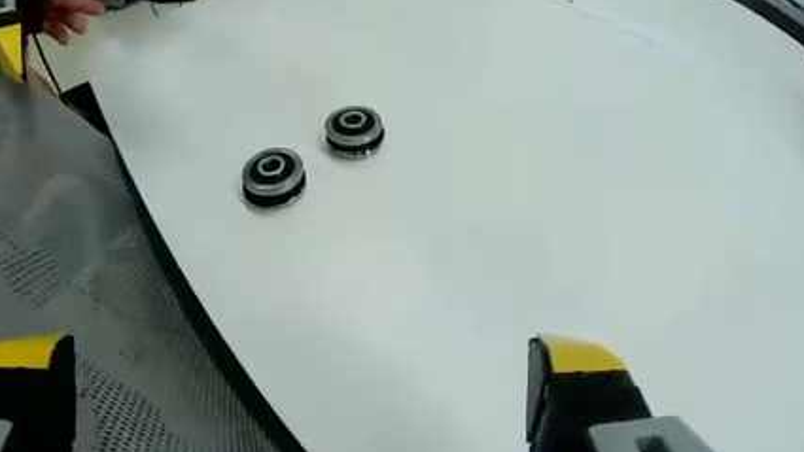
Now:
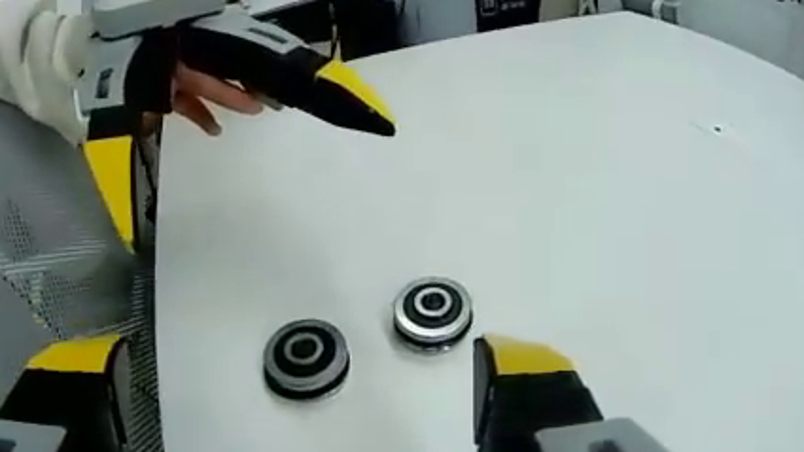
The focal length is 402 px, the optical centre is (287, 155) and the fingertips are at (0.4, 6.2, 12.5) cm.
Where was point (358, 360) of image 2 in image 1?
[309, 171]
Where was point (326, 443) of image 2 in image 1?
[303, 234]
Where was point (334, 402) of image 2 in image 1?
[301, 204]
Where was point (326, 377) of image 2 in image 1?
[291, 182]
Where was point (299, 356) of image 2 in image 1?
[269, 170]
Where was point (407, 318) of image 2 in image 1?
[336, 132]
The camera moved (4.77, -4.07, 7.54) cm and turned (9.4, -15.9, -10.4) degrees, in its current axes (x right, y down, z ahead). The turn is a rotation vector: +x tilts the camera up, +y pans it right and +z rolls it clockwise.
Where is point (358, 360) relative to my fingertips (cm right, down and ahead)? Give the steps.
Match in image 1: (309, 171)
Lens distortion: too large to triangulate
Estimated depth ~ 18.9 cm
Right of the camera ~ 3.7 cm
Down from the camera ~ 10.7 cm
From the fingertips = (right, down, depth) - fingertips = (3.7, 10.7, 18.9) - (0.4, 6.2, 12.5) = (3.3, 4.5, 6.4) cm
Between the fingers? no
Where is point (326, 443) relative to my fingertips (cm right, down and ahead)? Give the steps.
Match in image 1: (303, 234)
Lens distortion: too large to triangulate
Estimated depth ~ 15.1 cm
Right of the camera ~ 1.8 cm
Down from the camera ~ 13.3 cm
From the fingertips = (right, down, depth) - fingertips = (1.8, 13.3, 15.1) - (0.4, 6.2, 12.5) = (1.4, 7.1, 2.6) cm
Between the fingers? no
